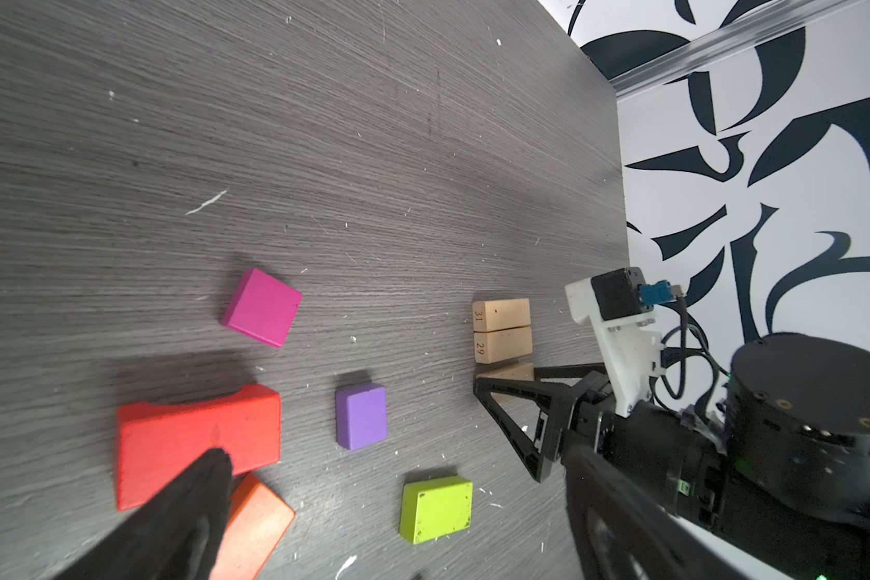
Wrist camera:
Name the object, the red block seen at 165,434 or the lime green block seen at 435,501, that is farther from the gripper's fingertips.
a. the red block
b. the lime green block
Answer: b
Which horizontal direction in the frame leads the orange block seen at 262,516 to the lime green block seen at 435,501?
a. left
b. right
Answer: b
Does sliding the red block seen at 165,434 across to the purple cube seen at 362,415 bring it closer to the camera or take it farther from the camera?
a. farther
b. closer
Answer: a
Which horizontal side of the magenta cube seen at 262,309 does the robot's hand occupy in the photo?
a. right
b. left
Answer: a
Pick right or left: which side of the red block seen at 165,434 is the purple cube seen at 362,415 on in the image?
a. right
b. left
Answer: a
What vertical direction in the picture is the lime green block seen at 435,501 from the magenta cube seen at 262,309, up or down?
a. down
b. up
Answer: a
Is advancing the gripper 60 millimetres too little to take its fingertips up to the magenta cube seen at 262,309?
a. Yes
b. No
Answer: a
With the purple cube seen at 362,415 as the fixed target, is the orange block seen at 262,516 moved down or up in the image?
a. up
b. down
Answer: a
